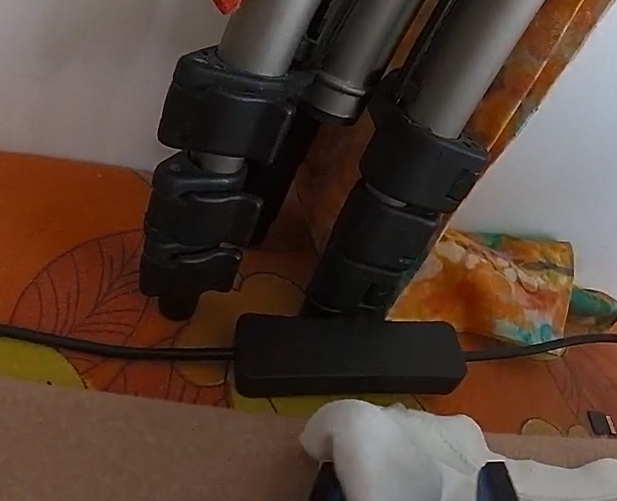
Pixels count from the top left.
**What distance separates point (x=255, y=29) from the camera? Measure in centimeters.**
Somewhere near 9.7 cm.

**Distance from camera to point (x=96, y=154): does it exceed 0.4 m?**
No

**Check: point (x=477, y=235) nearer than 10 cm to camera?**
No

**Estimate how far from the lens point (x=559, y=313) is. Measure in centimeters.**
The depth is 19.1 cm.

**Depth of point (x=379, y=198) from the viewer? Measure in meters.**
It's roughly 0.129 m from the lens.

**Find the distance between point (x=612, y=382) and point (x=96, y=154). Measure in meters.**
I'd say 0.239 m.

